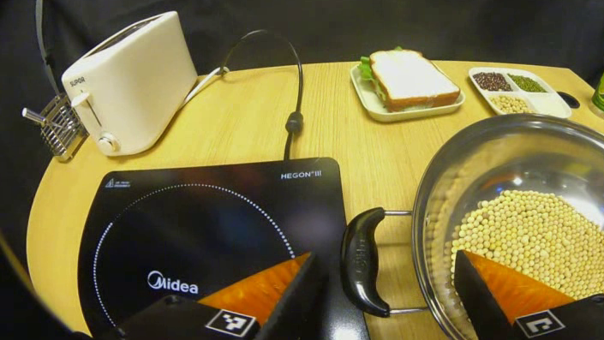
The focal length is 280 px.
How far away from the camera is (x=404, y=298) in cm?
17.3

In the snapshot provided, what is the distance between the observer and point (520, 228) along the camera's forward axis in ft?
0.573

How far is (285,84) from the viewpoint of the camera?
1.397 feet

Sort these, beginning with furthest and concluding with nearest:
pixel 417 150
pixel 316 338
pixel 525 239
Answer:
pixel 417 150, pixel 525 239, pixel 316 338

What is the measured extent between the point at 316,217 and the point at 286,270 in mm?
59

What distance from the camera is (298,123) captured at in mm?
319

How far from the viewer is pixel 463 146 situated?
17.9cm

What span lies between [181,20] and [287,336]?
0.629m

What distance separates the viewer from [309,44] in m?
0.519

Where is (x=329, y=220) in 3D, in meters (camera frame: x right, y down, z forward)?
(0.018, 0.040, 0.188)

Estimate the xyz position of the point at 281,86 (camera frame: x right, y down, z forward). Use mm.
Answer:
(-39, -147, 422)

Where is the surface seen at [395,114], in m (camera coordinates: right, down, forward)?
(0.109, -0.075, 0.303)

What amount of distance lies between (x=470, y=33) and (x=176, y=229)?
0.627 m

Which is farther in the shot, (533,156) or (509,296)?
(533,156)

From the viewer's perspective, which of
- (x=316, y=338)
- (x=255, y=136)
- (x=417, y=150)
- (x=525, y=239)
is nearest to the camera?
(x=316, y=338)

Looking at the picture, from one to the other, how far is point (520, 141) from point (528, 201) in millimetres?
67

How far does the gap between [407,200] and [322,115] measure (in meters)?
0.173

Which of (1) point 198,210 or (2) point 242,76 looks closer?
(1) point 198,210

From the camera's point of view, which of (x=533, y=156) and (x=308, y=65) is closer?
(x=533, y=156)

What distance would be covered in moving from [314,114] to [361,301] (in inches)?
10.96

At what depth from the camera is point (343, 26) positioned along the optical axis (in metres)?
0.482

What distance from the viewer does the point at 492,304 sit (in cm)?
8.0

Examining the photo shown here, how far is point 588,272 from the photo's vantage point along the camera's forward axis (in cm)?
12.1
